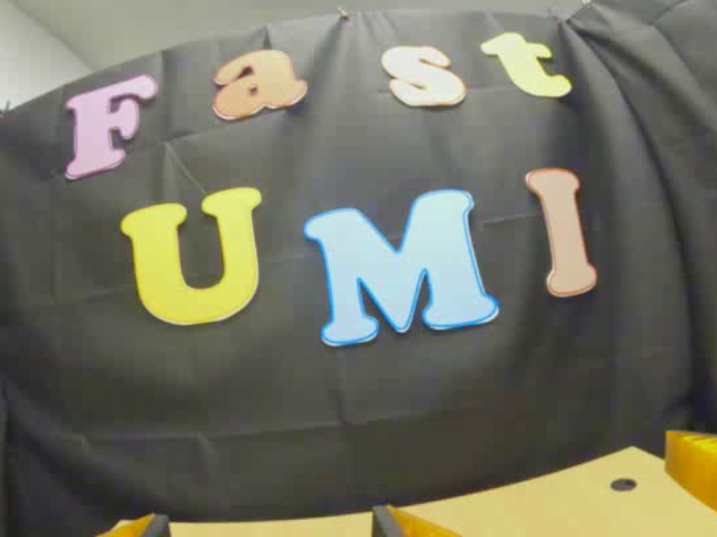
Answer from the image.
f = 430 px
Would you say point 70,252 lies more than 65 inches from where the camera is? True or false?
False.
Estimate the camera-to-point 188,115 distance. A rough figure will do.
Approx. 43 inches.
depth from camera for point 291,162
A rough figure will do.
Approx. 42 inches.
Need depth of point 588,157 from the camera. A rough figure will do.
Approx. 39 inches.
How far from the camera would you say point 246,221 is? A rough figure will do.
Approx. 40 inches.
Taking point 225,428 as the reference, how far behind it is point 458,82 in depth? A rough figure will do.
Approx. 7 inches.
